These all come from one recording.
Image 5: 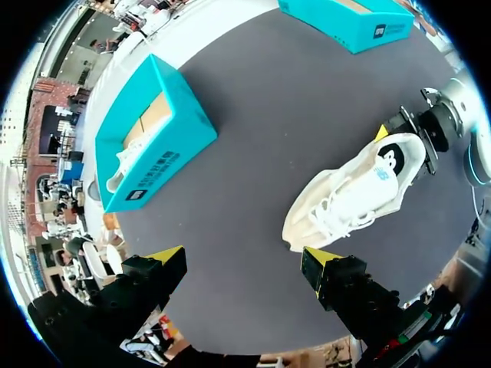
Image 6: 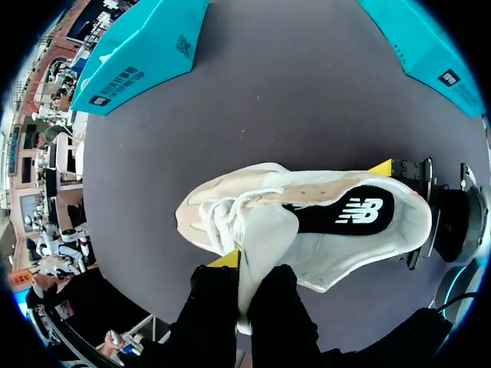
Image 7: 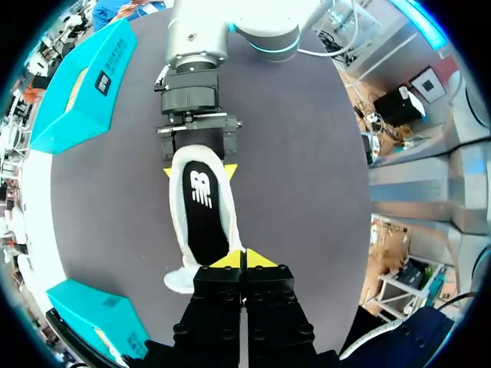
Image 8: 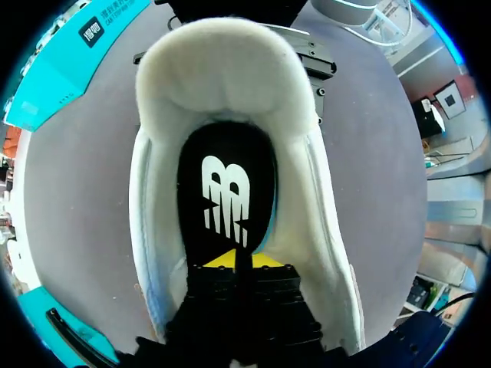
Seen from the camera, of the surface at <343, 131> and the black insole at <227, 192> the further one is the surface at <343, 131>.
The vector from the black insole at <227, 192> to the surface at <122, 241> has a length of 12.7 cm.
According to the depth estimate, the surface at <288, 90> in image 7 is 32.5 cm from the camera.
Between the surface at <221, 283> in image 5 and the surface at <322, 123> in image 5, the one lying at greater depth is the surface at <221, 283> in image 5.
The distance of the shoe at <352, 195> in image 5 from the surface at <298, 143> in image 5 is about 15.0 cm.
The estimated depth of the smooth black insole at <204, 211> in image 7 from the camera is 25.2 cm.
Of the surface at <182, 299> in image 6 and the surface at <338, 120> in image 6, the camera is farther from the surface at <182, 299> in image 6.
